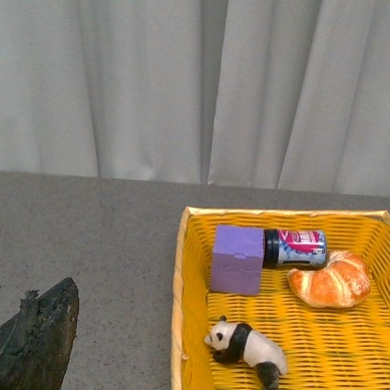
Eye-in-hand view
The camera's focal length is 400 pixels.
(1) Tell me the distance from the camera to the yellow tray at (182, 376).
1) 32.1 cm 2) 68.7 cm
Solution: 1)
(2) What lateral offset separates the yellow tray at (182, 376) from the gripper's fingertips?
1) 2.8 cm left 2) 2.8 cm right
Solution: 1)
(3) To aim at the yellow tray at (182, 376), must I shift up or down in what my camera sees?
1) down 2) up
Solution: 1)
